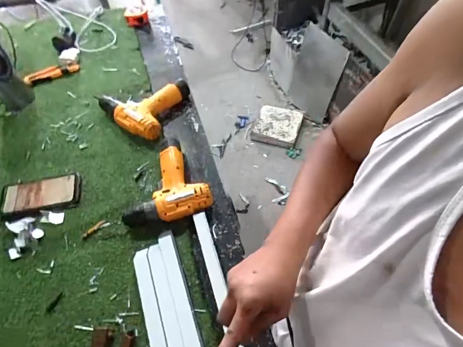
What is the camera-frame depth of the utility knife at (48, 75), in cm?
78.9
